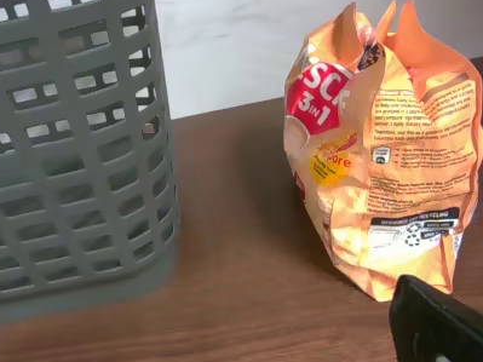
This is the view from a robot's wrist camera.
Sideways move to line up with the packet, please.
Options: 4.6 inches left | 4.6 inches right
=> 4.6 inches right
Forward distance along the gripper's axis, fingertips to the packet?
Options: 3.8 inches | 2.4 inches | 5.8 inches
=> 5.8 inches
